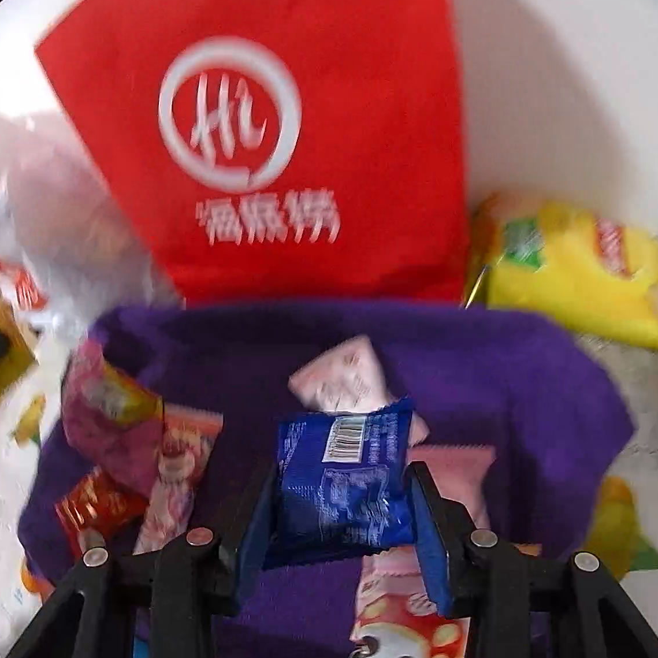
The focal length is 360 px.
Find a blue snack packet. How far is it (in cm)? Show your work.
Pixel: (341, 501)
Edge pixels: (278, 483), (402, 482)
Span in pixels = sqrt((402 - 278)**2 + (483 - 482)**2) = 124 px
True span ~ 3.8 cm
Depth = focal length * true span / span in pixels = 360 * 3.8 / 124 = 11.0 cm
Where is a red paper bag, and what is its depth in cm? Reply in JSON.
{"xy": [274, 139], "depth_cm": 13.8}
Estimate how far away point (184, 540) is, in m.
0.072
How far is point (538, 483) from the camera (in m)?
0.141
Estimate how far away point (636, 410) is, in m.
0.162
